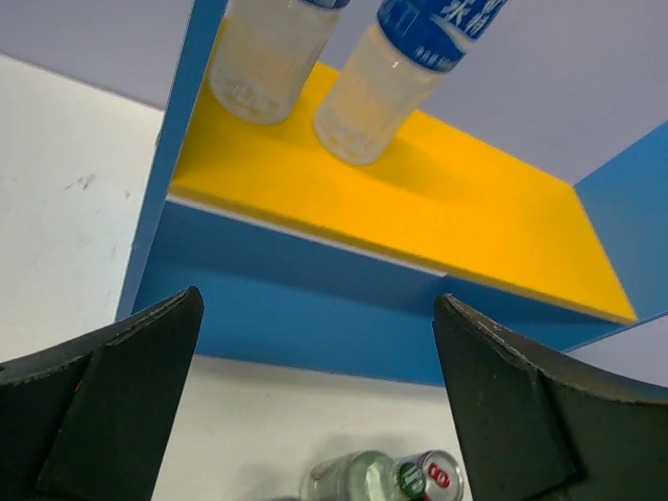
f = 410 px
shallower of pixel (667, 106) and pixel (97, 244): pixel (97, 244)
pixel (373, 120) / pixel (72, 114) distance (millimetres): 462
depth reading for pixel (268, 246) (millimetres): 582
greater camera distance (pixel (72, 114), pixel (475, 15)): pixel (72, 114)
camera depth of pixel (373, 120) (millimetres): 296
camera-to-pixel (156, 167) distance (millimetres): 220
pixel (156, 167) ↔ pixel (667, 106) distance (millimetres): 836
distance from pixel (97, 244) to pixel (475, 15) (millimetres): 447
